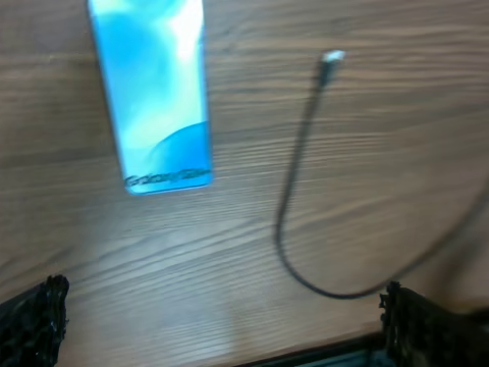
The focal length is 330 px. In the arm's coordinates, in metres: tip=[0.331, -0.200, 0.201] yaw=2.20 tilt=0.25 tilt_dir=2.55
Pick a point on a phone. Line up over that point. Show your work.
Phone: pixel (153, 92)
Where the gripper would land: (174, 140)
Offset right in the image ≈ -0.015 m
Offset up in the image ≈ 0.039 m
Image right, in the arm's axes = (cos(yaw), sin(yaw)) = (cos(2.20), sin(2.20)) = (-0.589, 0.808)
Image up, in the arm's axes = (-sin(yaw), cos(yaw)) = (-0.808, -0.589)
Move = offset right · image right + offset up · image up = -0.015 · (-0.589, 0.808) + 0.039 · (-0.808, -0.589) = (-0.023, -0.035) m
New position = tip + move = (0.331, -0.200) + (-0.023, -0.035) = (0.308, -0.235) m
Length of the move = √((-0.023)² + (-0.035)²) = 0.042 m
Lined up to begin with (within 0.02 m)? 0.042 ≥ 0.02, so no
